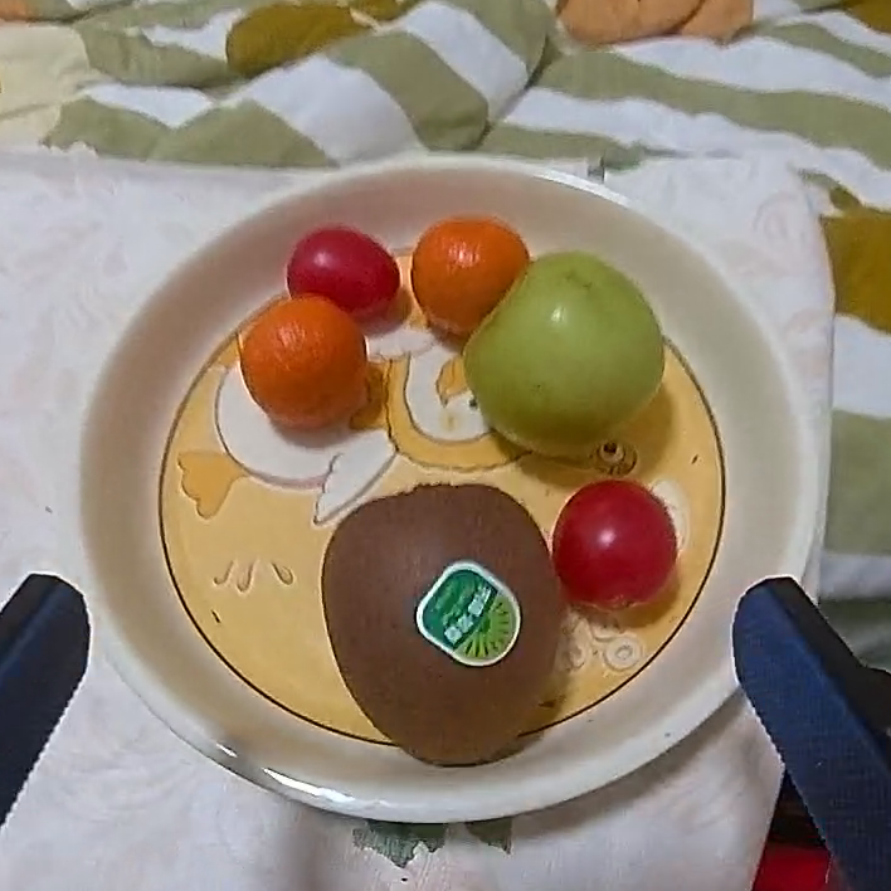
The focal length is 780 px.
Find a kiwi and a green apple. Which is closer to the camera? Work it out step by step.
Kiwi: pixel (442, 624), depth ≈ 14.8 cm
Green apple: pixel (564, 351), depth ≈ 18.4 cm
Comparison: 14.8 < 18.4
Closer: kiwi
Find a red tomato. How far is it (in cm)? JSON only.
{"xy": [614, 543], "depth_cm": 17.2}
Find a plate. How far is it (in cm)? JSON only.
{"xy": [127, 467], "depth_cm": 21.0}
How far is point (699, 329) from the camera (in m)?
0.220
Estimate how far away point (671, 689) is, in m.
0.156
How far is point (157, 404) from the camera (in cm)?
22.7
